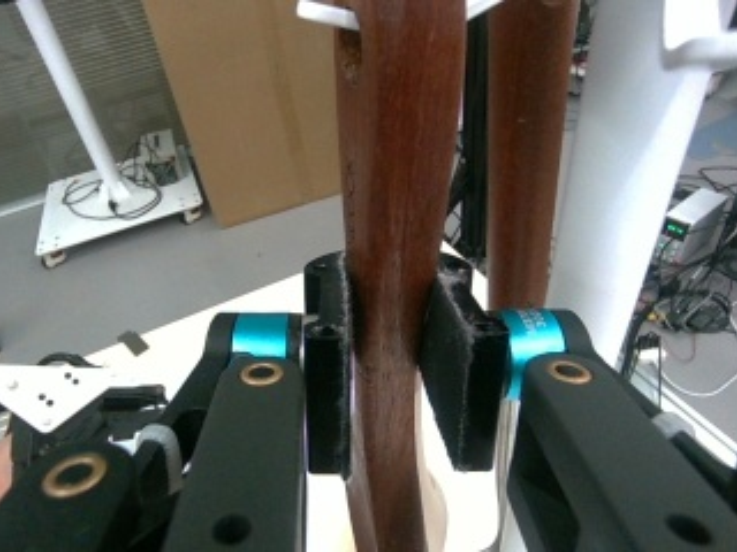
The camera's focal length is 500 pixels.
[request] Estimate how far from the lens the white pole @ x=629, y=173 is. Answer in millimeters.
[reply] 98mm.
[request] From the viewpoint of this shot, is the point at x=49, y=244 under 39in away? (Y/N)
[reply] N.
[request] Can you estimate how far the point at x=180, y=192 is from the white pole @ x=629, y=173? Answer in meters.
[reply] 2.166m.
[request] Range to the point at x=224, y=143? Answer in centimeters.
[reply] 178.4cm.
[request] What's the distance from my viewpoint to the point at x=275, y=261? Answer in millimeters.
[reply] 1770mm.
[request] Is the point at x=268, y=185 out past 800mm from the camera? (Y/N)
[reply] Y.
